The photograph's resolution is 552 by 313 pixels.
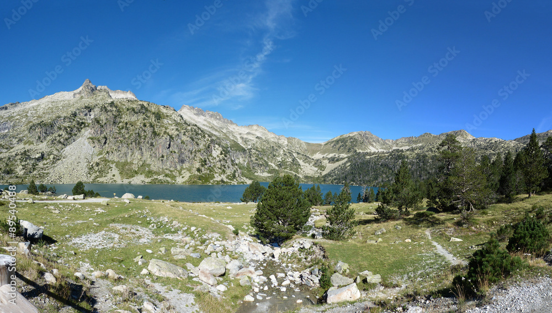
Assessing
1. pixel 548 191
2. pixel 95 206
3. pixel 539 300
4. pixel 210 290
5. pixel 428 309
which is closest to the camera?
pixel 539 300

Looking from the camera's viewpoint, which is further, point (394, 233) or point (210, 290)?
point (394, 233)

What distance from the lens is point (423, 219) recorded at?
41.9m

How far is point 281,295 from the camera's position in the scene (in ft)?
66.3

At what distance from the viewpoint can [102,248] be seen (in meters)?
22.1

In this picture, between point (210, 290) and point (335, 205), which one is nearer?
point (210, 290)

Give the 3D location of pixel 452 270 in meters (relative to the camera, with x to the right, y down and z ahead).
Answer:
(14.10, 9.08, 17.78)

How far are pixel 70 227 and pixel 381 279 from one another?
34.1 metres

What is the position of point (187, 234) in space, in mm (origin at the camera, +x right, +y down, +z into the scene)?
(-12437, 11034, 31516)

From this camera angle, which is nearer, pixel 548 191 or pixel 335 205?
pixel 335 205

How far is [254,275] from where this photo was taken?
23266mm

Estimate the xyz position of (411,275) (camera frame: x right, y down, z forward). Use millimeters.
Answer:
(11674, 10295, 19219)

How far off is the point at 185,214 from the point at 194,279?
24920mm

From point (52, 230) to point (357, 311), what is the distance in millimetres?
30811

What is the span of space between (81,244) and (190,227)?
13.1 metres

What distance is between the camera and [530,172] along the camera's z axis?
145ft

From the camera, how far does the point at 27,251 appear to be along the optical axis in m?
13.9

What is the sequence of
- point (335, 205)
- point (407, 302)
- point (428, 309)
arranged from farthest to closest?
point (335, 205), point (407, 302), point (428, 309)

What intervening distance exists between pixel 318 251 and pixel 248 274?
379 inches

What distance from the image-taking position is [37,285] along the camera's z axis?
9.77 metres

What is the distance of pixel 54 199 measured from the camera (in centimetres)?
4544

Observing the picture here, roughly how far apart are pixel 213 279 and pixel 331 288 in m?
10.6

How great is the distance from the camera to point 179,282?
18.2m
